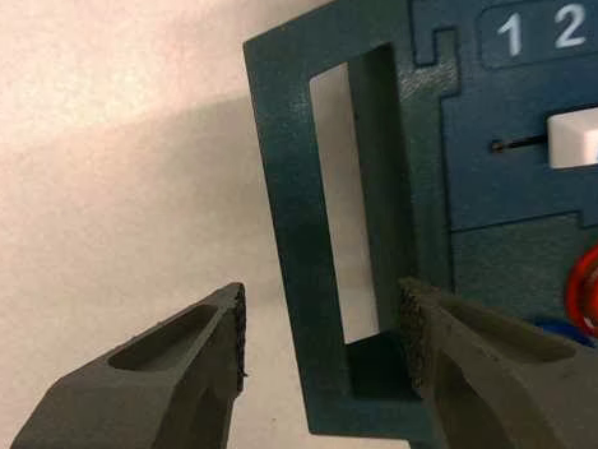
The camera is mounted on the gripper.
Input: i need the depth for the spot at pixel <134, 311>
Answer in cm.
Output: 24.9 cm
Input: How far is the spot at pixel <91, 246> beyond the spot at pixel <503, 362> as seen from the camera? Answer in cm.
Output: 15.0 cm
Input: Say whether the spot at pixel <284, 393> sits closer to the lens than the spot at pixel <415, 162> does. (Y/N)
Output: N
Input: Of the two, the spot at pixel <417, 223> and the spot at pixel <446, 385>, which one is farther back?
Output: The spot at pixel <417, 223>
